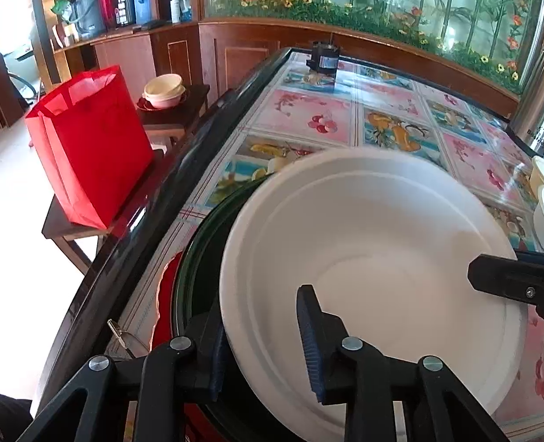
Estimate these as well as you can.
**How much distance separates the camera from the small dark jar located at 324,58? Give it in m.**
roughly 0.470 meters

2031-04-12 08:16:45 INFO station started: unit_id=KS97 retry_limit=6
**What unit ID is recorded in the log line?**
The unit ID recorded is KS97.

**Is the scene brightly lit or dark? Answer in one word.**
Bright

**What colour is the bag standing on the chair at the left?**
Bright red

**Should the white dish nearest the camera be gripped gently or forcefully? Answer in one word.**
Gently

